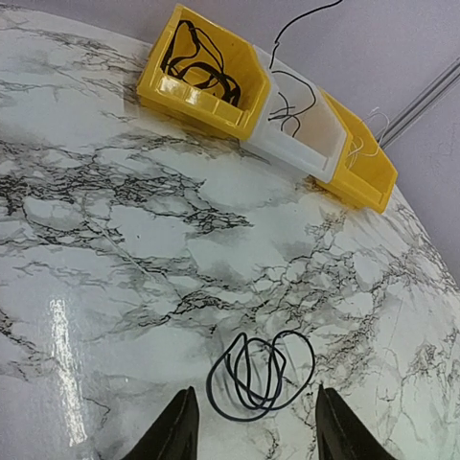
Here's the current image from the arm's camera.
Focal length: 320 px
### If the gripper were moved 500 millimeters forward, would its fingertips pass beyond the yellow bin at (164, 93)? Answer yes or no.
yes

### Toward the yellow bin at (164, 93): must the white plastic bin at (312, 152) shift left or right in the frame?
left

